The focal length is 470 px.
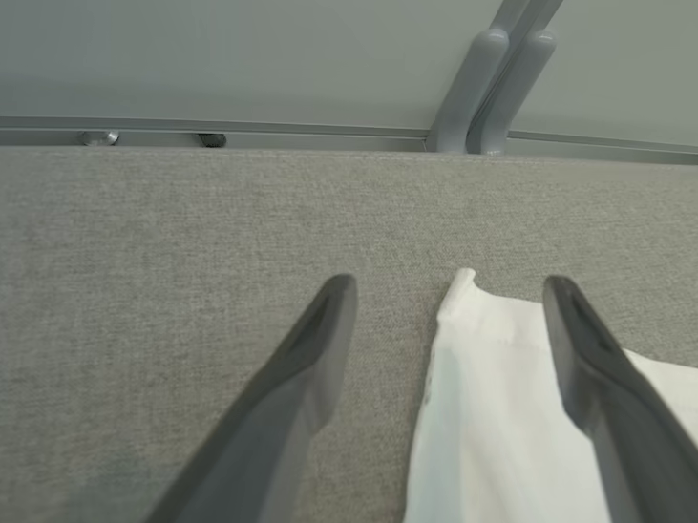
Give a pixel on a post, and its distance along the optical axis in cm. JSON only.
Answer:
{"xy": [472, 80], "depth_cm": 50.2}

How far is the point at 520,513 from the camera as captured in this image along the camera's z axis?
130mm

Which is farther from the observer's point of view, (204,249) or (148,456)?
(204,249)

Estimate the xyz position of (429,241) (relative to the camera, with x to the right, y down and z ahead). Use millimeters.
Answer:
(32, -8, 183)

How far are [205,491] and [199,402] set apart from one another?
72 millimetres

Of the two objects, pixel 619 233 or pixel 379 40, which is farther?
pixel 379 40

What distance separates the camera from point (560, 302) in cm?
8.8

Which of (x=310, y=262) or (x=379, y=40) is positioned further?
(x=379, y=40)

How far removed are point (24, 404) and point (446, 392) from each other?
0.112 metres

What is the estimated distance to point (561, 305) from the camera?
8.7 centimetres

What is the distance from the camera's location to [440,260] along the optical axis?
0.584 feet

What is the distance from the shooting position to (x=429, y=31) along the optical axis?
1.493 feet

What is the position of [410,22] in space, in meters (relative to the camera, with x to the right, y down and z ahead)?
(0.058, -0.229, 0.445)

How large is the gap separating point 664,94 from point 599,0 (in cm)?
23.2

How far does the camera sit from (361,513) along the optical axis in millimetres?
126

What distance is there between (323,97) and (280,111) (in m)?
0.048

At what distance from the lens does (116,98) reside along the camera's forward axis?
46.2 centimetres

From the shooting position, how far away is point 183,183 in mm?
177
